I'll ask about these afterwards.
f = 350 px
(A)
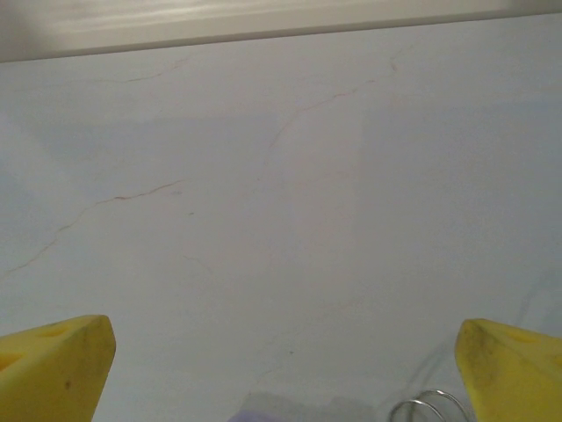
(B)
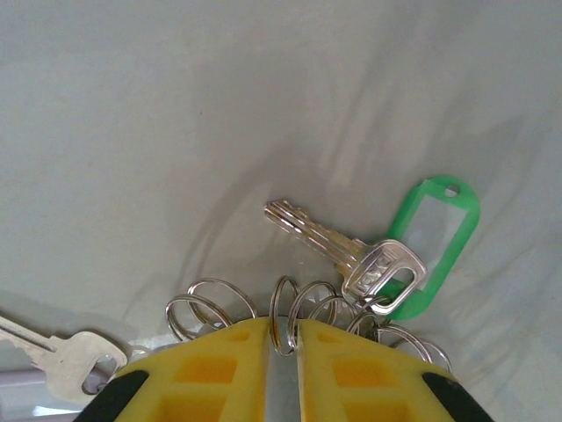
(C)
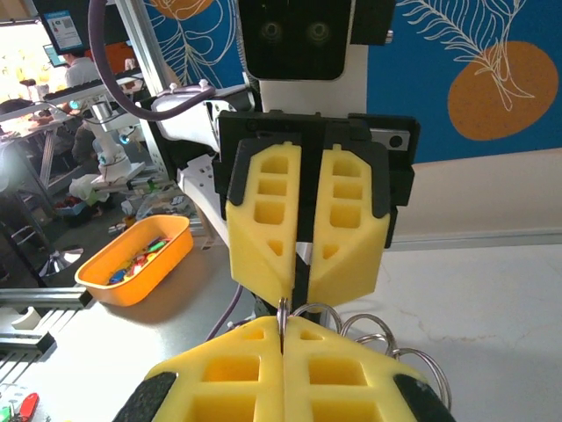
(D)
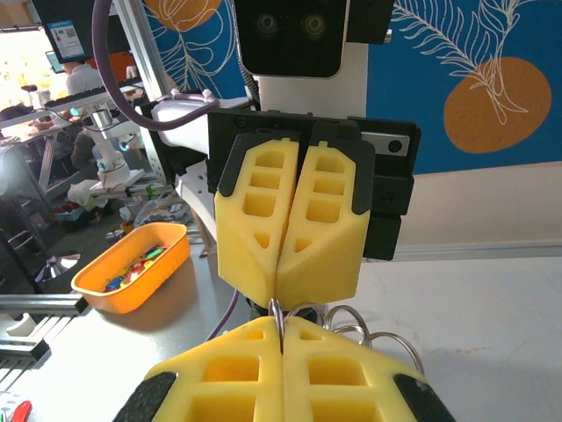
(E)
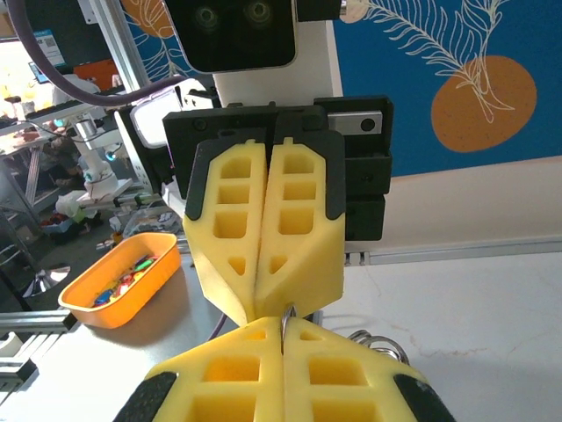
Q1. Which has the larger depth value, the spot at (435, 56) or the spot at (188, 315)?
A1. spot at (188, 315)

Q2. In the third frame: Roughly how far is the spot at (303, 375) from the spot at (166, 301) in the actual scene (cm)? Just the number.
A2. 66

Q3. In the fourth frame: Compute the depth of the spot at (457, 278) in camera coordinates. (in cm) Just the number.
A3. 58

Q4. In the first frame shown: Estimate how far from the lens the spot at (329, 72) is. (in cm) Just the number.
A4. 32

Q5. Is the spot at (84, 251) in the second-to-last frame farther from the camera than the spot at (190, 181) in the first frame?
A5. yes

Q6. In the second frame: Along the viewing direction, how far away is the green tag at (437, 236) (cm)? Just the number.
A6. 11

